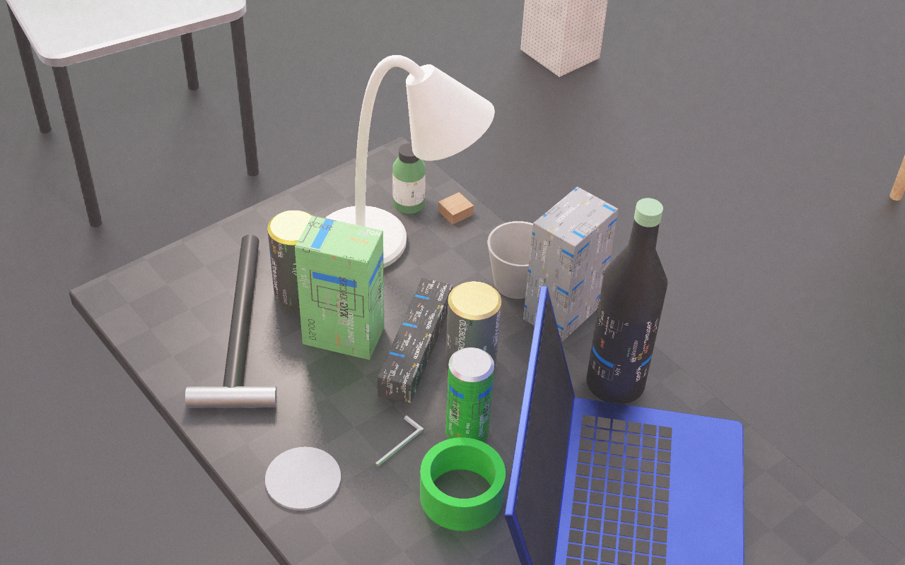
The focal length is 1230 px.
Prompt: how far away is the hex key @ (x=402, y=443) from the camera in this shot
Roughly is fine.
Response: Roughly 1.5 meters from the viewpoint.

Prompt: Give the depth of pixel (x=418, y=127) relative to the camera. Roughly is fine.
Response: 1.5 meters.

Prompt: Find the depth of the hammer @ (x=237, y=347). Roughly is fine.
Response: The depth is 1.6 meters.

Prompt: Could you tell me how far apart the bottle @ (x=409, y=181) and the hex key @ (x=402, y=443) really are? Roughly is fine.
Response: About 0.4 meters.

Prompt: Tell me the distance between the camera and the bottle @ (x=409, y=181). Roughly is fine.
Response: Depth: 1.8 meters.

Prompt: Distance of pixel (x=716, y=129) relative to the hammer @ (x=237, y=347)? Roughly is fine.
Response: approx 1.8 meters

